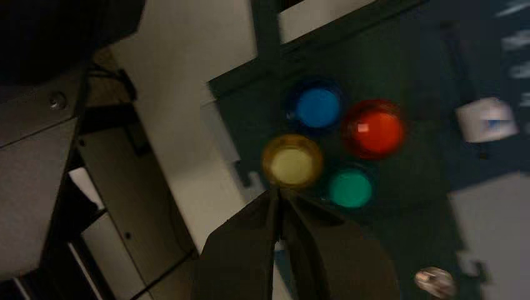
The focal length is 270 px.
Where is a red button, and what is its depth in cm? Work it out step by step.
Pixel: (379, 132)
Opposite edges: (363, 101), (381, 158)
Span in the image = sqrt((381 - 363)^2 + (158 - 101)^2) = 60 px
True span ≈ 3.2 cm
Distance = focal length * true span / span in the image = 270 * 3.2 / 60 = 14.4 cm
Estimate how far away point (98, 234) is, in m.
0.333
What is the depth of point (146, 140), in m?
0.487
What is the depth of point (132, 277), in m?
0.353
